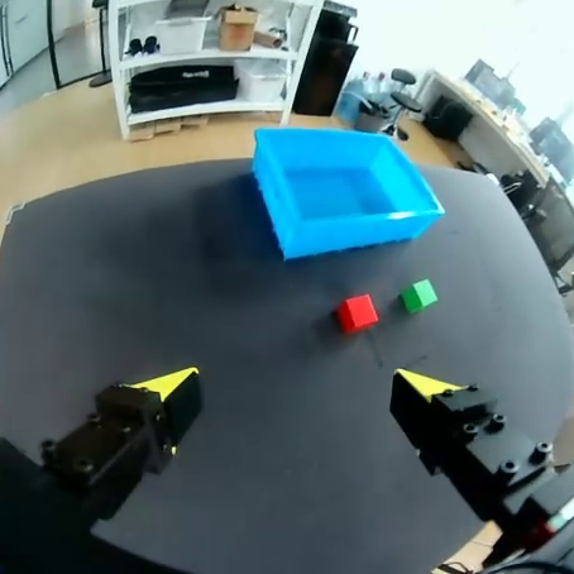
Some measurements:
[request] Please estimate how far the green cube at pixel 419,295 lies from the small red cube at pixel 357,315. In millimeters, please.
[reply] roughly 92 millimeters
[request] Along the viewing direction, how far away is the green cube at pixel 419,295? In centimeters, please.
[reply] roughly 29.5 centimeters
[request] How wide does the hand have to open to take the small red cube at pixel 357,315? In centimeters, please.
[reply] roughly 3.8 centimeters
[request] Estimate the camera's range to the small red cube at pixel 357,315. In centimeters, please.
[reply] roughly 26.5 centimeters
